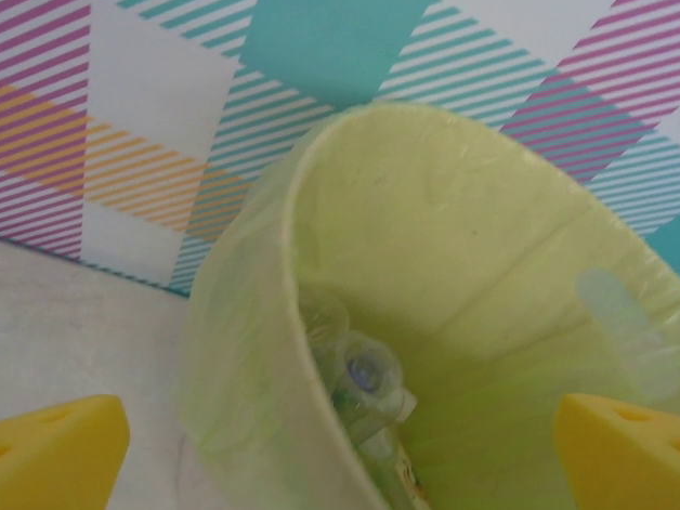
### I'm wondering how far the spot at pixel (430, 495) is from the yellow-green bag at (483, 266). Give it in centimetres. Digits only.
19.9

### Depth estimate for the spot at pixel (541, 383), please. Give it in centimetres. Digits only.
29.4

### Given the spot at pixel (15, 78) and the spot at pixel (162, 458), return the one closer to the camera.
spot at pixel (15, 78)

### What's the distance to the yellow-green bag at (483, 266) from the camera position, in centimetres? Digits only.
31.3

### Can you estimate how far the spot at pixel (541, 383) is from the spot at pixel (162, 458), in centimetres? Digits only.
29.8

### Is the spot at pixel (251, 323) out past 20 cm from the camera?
nope

